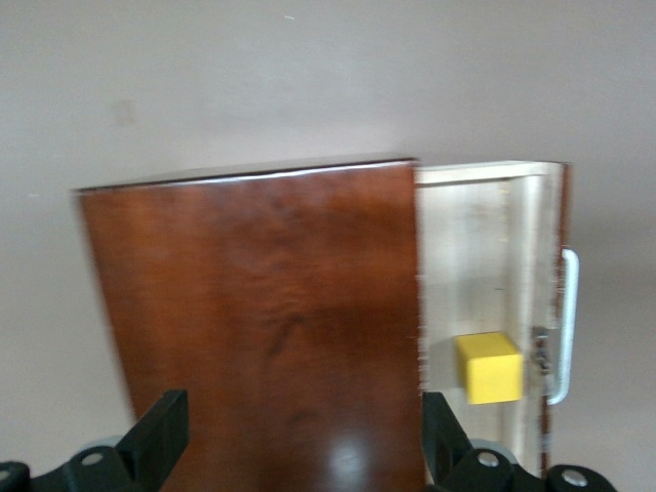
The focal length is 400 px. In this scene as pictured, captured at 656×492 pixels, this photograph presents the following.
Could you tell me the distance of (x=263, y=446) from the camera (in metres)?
0.350

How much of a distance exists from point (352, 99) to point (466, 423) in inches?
15.65

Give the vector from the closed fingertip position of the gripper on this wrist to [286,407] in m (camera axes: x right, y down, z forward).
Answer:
(-0.028, 0.072, 0.174)

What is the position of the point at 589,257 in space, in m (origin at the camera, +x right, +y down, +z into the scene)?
(0.333, 0.009, 0.508)

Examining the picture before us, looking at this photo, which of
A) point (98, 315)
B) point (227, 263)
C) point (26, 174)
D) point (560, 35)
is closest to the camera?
point (227, 263)

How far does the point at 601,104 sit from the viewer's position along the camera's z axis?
0.461 meters

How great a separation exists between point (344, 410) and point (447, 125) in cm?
34.1

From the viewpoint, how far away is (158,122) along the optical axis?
48.4cm

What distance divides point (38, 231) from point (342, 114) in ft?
1.414

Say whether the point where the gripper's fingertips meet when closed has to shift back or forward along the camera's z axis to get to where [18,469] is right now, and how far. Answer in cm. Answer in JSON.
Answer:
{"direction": "back", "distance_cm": 6.3}

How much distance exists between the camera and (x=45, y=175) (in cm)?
50.6

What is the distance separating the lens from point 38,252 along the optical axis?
53.4cm

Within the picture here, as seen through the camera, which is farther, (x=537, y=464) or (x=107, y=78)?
(x=107, y=78)

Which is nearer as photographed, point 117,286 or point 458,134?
point 117,286

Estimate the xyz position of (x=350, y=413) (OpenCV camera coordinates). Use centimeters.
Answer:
(1.6, 13.9, 33.7)

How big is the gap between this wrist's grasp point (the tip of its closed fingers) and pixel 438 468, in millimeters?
59

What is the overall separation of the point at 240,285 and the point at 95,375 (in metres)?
0.416

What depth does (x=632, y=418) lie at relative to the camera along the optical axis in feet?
1.852

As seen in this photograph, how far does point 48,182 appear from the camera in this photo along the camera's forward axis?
0.508 m

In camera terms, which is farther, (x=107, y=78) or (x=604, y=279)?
(x=604, y=279)

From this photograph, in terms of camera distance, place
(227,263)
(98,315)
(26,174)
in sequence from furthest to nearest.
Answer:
(98,315) > (26,174) > (227,263)

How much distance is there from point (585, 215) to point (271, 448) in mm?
455

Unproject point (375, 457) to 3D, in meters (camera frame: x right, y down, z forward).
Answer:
(0.039, 0.183, 0.350)

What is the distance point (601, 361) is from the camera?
543mm

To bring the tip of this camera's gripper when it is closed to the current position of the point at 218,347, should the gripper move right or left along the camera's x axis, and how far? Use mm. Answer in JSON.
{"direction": "left", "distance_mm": 82}

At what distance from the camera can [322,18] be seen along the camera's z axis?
17.67 inches

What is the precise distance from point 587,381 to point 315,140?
0.500m
